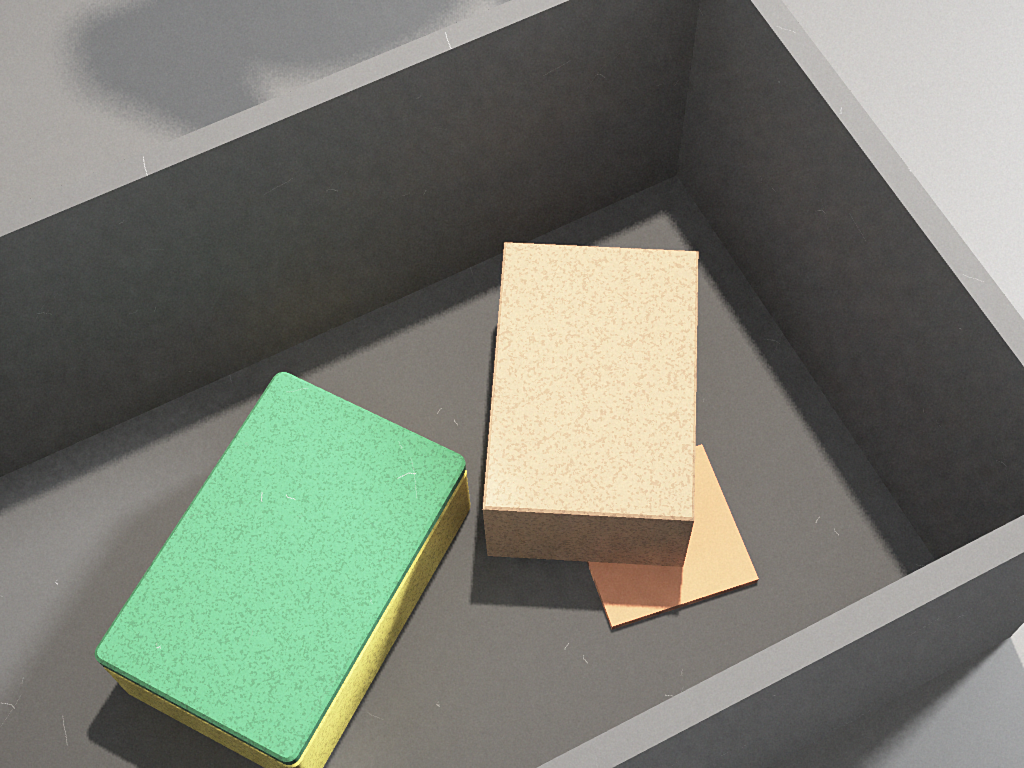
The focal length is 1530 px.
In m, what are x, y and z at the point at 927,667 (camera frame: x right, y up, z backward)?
(0.118, -0.081, -0.435)

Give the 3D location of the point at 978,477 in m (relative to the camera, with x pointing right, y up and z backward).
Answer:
(0.129, -0.026, -0.422)

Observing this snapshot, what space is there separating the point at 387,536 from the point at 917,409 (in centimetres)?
15.7

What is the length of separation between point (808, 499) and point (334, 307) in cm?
16.6

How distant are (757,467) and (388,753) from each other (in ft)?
0.48

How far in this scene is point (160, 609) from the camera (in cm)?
43.3

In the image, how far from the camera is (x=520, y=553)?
469 mm

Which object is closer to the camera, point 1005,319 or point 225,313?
point 1005,319

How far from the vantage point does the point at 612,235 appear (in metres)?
0.53

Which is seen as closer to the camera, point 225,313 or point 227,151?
point 227,151

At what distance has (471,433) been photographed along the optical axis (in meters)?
0.50

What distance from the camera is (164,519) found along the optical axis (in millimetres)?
485

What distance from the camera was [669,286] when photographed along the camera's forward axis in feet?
1.54

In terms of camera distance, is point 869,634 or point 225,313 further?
point 225,313

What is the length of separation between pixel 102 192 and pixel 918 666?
0.26 meters

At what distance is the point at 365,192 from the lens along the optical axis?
0.46m

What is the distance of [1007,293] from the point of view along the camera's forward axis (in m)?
0.52
